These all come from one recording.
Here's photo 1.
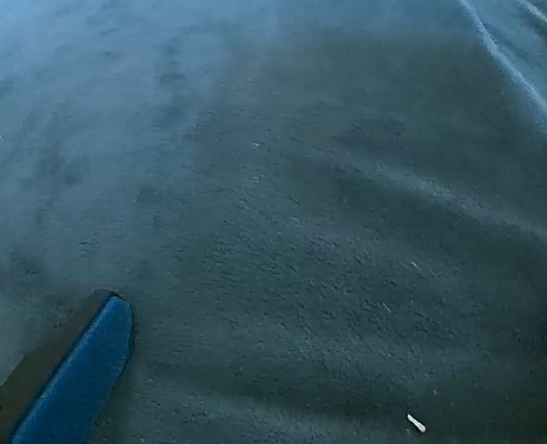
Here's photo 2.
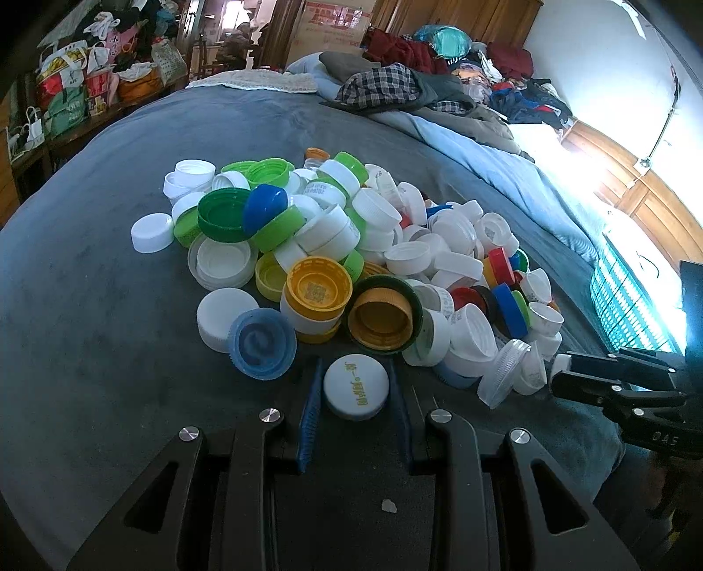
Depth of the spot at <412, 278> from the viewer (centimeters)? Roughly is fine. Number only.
16
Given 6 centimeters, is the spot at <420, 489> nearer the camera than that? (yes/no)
No.
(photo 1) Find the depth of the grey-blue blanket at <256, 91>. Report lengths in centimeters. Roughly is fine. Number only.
16
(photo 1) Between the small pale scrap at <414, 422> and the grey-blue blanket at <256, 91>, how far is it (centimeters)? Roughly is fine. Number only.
11
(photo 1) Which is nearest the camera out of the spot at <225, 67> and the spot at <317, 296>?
spot at <317, 296>
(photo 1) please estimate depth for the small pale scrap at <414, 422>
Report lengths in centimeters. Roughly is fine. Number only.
10
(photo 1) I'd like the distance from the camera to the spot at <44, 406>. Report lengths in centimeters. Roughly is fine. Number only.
8
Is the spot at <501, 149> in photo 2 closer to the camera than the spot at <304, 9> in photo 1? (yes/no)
No.
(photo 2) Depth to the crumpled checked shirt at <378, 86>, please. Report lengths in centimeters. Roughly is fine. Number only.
56
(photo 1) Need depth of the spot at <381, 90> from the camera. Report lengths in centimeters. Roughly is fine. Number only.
16
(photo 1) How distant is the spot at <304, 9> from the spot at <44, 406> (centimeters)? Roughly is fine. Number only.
17
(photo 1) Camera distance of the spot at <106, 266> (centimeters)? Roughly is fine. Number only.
12
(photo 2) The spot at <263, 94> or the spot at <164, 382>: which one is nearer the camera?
spot at <164, 382>
